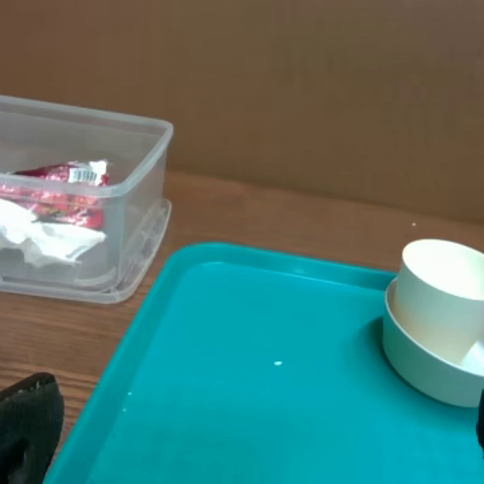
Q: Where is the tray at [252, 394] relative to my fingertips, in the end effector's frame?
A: Left 0.5 inches; down 6.0 inches; forward 6.0 inches.
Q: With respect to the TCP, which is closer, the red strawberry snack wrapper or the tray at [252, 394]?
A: The tray.
